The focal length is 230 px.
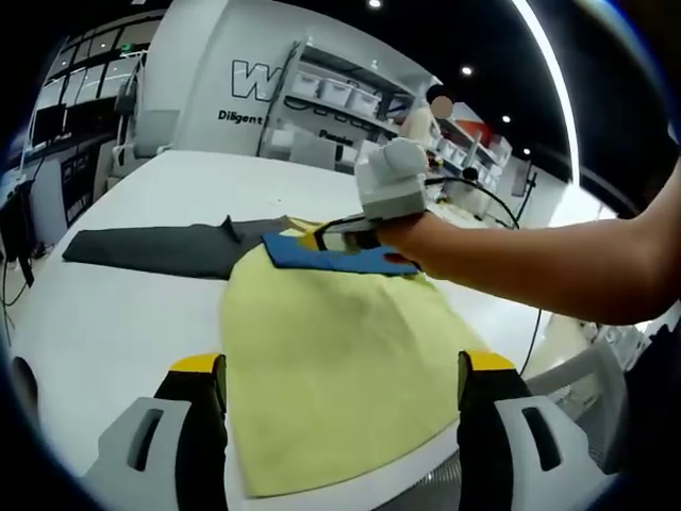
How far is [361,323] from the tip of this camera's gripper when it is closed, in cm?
15.3

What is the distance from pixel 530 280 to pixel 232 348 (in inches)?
10.81

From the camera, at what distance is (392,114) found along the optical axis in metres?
2.72

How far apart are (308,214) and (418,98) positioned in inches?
101.98

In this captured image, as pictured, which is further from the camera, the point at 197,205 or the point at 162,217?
the point at 197,205

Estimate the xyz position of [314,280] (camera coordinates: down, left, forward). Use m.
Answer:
(0.035, 0.044, 0.315)

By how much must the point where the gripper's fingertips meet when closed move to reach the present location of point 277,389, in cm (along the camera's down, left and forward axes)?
(6.5, 5.6, 4.0)

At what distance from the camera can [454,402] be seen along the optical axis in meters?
0.20

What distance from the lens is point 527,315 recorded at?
1.468 ft

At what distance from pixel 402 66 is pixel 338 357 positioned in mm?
3635

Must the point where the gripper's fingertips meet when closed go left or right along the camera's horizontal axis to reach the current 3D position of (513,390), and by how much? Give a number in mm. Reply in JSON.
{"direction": "right", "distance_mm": 68}

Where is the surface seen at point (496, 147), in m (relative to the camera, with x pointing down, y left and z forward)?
(-2.389, -3.343, 3.769)

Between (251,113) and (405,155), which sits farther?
(251,113)

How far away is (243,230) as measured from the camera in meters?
0.35

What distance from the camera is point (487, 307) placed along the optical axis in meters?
0.41

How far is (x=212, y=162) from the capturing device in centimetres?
69.2

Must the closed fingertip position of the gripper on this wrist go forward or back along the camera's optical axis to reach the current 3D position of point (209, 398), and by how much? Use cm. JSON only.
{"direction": "back", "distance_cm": 6.2}

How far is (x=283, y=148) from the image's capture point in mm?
1860

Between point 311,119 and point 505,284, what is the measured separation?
282.4 cm

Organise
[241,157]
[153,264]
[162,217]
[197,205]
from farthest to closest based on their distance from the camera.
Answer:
1. [241,157]
2. [197,205]
3. [162,217]
4. [153,264]

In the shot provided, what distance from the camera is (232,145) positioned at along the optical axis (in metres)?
2.12

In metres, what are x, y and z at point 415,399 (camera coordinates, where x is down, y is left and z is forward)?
(0.150, -0.073, 0.192)

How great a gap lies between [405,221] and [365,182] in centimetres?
5.5

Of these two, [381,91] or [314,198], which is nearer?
[314,198]

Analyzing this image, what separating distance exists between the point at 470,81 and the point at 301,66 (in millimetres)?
2833

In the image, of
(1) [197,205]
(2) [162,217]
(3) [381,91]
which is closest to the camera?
(2) [162,217]

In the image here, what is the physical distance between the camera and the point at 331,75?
2.09 m
